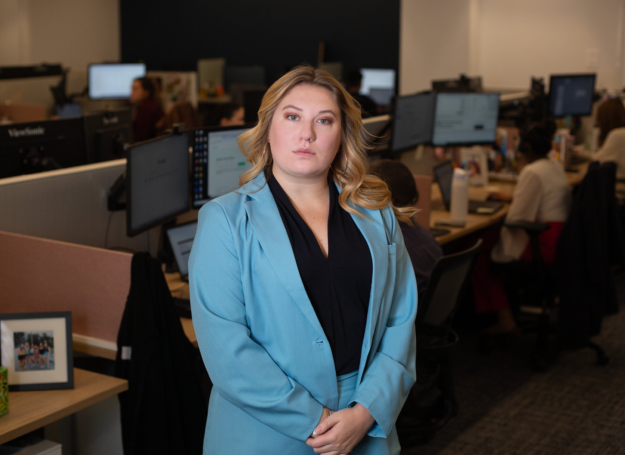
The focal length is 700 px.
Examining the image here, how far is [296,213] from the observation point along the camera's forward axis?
54.1 inches

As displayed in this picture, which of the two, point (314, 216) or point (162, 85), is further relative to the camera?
point (162, 85)

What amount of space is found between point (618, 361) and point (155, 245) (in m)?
2.36

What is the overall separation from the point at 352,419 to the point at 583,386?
2295 mm

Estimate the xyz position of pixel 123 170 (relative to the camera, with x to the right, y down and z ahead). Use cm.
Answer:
(-68, -20, 250)

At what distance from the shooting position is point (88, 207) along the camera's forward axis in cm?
242

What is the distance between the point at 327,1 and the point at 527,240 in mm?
5443

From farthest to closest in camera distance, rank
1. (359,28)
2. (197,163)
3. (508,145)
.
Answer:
(359,28) > (508,145) > (197,163)

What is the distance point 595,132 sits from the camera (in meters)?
5.44

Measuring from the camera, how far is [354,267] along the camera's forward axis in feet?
4.46

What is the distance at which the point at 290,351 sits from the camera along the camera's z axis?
1.29m

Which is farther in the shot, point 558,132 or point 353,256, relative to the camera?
point 558,132

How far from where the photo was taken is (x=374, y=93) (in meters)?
7.53

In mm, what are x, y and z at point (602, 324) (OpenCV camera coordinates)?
(1580, 531, 3864)

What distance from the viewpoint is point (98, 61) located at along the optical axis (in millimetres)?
9995

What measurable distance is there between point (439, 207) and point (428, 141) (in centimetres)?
51

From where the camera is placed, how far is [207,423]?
142cm

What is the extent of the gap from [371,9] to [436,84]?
2.71 meters

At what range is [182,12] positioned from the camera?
30.8ft

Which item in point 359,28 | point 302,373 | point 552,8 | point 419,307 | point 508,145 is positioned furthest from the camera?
point 359,28

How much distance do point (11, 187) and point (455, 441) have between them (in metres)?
1.85

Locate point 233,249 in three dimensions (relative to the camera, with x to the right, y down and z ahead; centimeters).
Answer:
(-15, 4, 129)

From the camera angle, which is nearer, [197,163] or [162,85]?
[197,163]
